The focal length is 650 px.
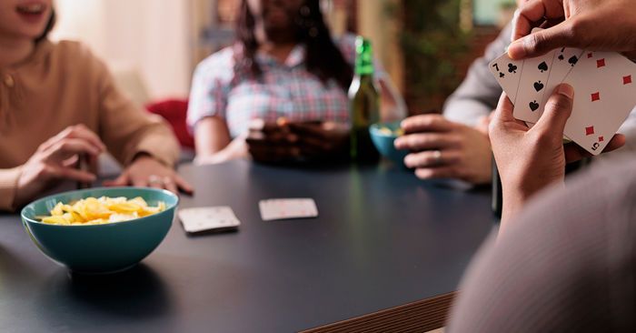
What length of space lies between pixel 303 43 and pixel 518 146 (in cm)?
170

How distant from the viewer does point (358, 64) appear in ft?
5.37

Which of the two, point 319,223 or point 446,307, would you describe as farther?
point 319,223

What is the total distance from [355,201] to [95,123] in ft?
2.98

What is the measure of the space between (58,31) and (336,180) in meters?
2.94

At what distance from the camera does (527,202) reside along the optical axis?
2.42 feet

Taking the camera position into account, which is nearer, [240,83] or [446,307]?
[446,307]

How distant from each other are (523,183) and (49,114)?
53.5 inches

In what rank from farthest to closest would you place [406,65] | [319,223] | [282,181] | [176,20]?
[406,65]
[176,20]
[282,181]
[319,223]

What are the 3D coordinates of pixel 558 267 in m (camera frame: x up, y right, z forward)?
(-0.05, 0.13, 0.35)

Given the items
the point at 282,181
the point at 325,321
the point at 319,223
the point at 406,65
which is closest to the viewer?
the point at 325,321

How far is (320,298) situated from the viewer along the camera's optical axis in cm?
79

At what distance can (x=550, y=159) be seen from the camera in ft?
2.39

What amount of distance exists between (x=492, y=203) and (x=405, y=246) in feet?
0.81

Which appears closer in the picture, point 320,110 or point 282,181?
point 282,181

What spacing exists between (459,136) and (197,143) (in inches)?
44.9

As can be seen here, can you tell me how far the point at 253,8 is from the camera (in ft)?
7.59

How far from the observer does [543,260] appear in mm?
356

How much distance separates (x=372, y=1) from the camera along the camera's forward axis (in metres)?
5.39

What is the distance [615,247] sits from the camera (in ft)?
1.07

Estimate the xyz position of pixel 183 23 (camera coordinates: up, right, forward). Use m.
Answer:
(0.94, -0.89, 4.27)

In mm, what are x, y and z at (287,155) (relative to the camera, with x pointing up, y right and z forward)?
(28, -74, 1584)

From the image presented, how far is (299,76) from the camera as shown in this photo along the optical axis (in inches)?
91.8
